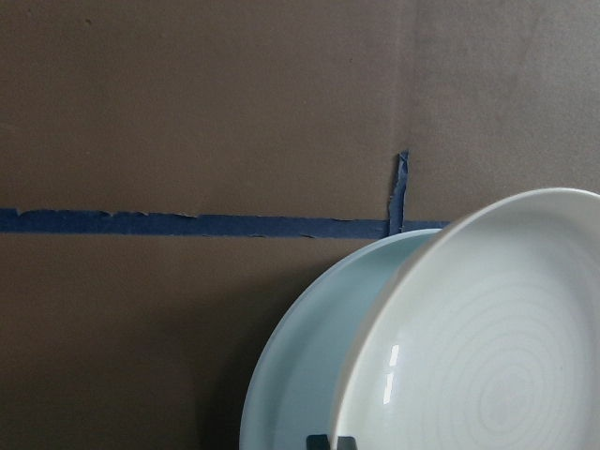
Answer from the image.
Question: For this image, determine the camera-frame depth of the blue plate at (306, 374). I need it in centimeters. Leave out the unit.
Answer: 20.6

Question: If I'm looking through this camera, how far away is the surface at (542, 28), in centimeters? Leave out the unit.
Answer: 24.3

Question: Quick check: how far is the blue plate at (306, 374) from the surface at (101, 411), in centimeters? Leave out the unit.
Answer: 9.0

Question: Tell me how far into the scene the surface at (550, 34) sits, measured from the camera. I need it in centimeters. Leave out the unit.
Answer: 24.5

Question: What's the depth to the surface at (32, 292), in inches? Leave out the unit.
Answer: 7.0

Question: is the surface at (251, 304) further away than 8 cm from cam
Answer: yes

